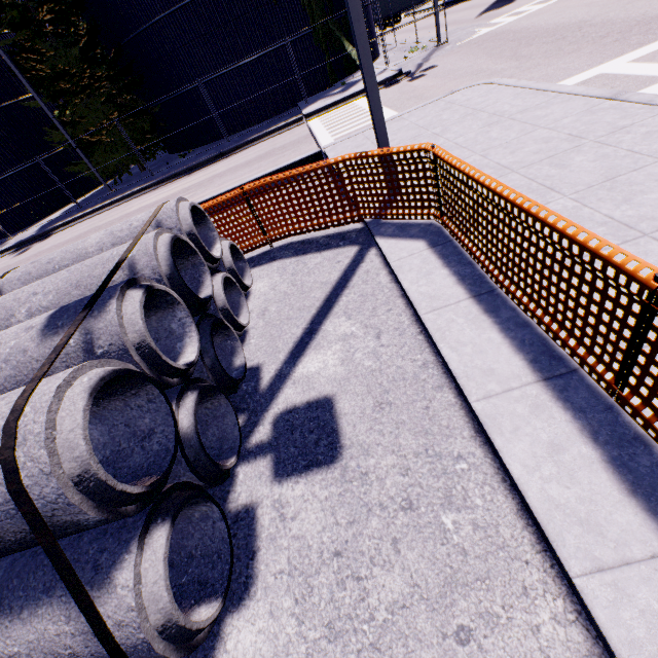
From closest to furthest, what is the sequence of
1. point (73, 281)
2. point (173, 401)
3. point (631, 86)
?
point (173, 401)
point (73, 281)
point (631, 86)

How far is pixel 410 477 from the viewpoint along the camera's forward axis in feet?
8.93

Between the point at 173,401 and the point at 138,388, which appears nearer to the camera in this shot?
the point at 138,388

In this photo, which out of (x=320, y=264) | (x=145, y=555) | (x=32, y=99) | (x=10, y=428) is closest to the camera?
(x=10, y=428)

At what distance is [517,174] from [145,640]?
6.86 meters

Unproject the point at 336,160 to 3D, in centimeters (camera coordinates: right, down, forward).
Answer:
(13, -278, 544)

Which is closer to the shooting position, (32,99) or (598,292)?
(598,292)

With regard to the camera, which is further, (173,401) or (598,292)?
(173,401)

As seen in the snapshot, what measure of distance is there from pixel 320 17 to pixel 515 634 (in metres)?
25.6

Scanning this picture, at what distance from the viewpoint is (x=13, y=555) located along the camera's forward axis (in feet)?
7.66

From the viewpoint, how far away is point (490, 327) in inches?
132

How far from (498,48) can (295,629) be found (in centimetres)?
1892

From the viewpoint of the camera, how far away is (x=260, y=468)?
326cm

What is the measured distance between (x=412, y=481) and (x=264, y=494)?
136cm

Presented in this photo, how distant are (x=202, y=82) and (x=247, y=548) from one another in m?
21.7

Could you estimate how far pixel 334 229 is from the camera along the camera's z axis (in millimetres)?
6457

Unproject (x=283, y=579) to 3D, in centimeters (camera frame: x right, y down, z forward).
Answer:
(-35, 191, 251)

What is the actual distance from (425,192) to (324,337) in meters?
2.75

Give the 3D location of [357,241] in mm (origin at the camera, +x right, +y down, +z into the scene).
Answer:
(502, -1559, 5836)

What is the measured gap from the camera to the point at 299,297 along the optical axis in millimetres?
5176

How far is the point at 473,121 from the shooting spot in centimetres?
768

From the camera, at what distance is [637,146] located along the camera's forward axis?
473 centimetres

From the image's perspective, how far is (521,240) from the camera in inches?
119
